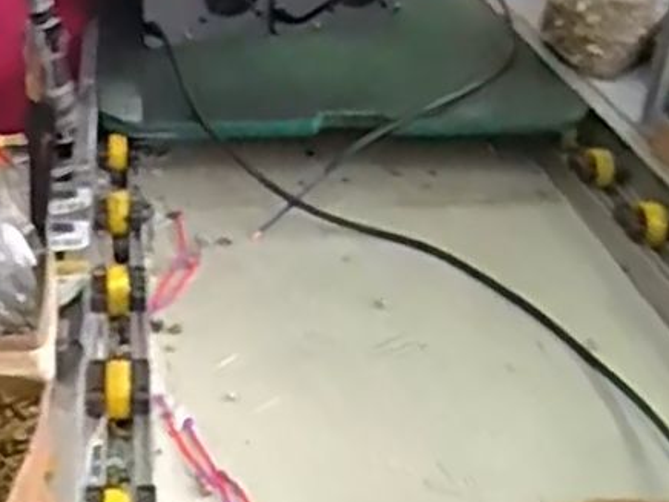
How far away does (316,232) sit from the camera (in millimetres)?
1142

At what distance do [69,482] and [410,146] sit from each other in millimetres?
719

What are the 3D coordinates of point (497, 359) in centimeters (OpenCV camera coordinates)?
(14.6, 9.8, 95.1)

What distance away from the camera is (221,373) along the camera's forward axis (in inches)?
36.26

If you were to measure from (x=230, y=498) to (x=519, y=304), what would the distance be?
14.41 inches

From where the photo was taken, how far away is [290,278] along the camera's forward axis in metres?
1.075

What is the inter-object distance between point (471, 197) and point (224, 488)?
1.917 ft

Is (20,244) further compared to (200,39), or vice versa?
(200,39)

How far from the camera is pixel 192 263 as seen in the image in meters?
1.077

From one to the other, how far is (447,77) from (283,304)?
42.5 centimetres

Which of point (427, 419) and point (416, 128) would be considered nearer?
point (427, 419)

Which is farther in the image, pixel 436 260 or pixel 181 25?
pixel 181 25

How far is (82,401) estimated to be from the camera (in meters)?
0.781

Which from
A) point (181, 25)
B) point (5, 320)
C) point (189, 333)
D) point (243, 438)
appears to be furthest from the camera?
point (181, 25)

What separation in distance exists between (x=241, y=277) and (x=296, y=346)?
0.468 ft

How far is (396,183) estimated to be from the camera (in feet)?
4.146

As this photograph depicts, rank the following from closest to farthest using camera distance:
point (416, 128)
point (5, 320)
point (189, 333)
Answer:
point (5, 320) < point (189, 333) < point (416, 128)

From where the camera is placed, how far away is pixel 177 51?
1.364 metres

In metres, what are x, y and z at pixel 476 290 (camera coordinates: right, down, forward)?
(0.137, 0.039, 1.028)

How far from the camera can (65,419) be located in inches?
29.10

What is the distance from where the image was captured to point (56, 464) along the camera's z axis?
0.693 metres

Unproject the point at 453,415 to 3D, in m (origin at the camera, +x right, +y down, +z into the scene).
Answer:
(0.100, 0.140, 0.897)

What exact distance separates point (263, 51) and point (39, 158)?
0.617 metres
